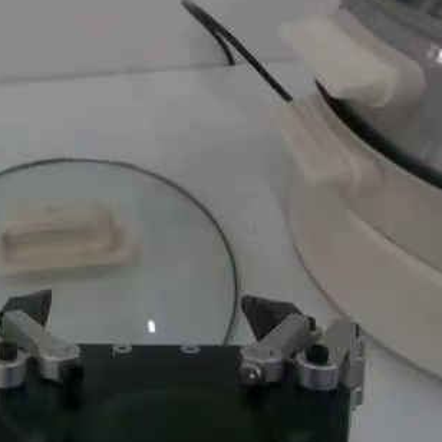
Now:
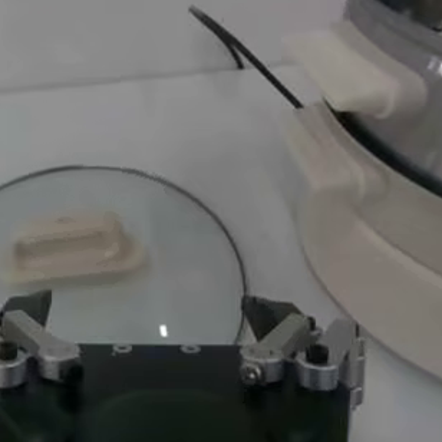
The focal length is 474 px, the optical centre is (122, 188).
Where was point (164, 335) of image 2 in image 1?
[153, 330]
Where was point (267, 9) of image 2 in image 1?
[260, 5]
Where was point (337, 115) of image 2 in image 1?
[333, 105]
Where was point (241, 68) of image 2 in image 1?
[232, 63]
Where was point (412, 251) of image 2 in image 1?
[406, 244]
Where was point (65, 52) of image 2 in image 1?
[55, 44]
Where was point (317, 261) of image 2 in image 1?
[309, 256]
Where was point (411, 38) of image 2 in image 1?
[410, 24]
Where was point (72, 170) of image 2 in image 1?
[61, 162]
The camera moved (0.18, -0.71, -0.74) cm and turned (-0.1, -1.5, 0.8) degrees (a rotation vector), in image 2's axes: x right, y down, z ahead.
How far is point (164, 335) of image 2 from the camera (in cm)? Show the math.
Match in image 1: (153, 330)
Lens distortion: small
Corrected for the turn = (153, 330) rotated by (0.1, 1.5, -0.8) degrees = (167, 329)
Disparity in y = 329 - 335 = -6 px, too small to triangulate
Depth by eye ≈ 34.4 cm
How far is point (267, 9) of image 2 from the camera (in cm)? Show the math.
Match in image 1: (260, 5)
Lens distortion: small
Corrected for the turn = (260, 5) rotated by (0.1, 1.5, -0.8) degrees = (271, 1)
Disparity in y = 1 - 9 = -8 px, too small to triangulate
Depth by eye ≈ 58.8 cm
